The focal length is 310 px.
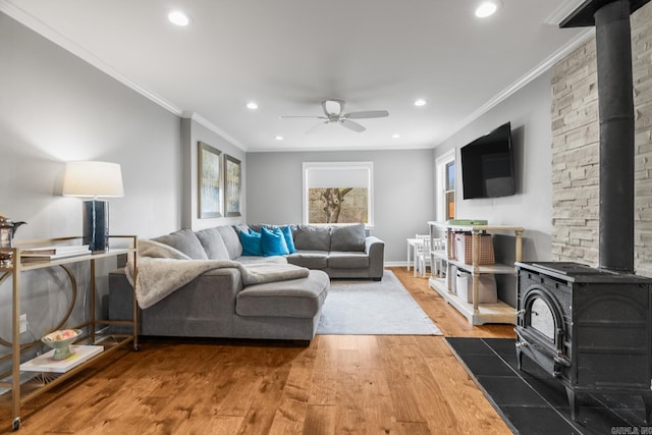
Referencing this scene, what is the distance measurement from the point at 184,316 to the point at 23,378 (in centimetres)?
99

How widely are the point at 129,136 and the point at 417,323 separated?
3371mm

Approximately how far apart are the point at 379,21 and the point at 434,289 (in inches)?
134

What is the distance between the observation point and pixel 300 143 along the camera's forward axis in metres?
5.81

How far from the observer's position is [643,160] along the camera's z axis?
6.33 feet

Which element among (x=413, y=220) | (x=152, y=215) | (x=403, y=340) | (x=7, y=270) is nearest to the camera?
(x=7, y=270)

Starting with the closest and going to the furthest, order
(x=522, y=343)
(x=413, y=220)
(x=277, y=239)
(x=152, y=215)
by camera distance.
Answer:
(x=522, y=343), (x=152, y=215), (x=277, y=239), (x=413, y=220)

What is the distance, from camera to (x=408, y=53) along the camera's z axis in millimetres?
2568

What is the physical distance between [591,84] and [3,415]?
14.0 ft

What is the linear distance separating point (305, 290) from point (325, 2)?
2.02 meters

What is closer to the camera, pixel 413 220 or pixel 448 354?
pixel 448 354

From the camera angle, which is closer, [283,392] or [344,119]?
[283,392]

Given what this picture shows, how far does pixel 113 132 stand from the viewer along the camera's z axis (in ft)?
9.45

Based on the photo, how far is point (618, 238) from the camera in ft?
5.81

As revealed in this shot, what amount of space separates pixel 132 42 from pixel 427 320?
11.5 feet

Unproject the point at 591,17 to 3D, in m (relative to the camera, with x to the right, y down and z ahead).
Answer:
(1.66, -1.25, 1.97)

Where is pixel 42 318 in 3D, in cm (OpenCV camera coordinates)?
(-198, 71, 220)

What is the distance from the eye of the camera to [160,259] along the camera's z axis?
265 cm

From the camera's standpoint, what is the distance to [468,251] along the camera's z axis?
341 centimetres

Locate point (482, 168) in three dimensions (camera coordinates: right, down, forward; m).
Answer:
(1.92, -0.60, 3.86)

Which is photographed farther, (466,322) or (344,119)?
(344,119)

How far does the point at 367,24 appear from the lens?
2172 mm

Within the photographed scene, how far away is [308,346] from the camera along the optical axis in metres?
2.58
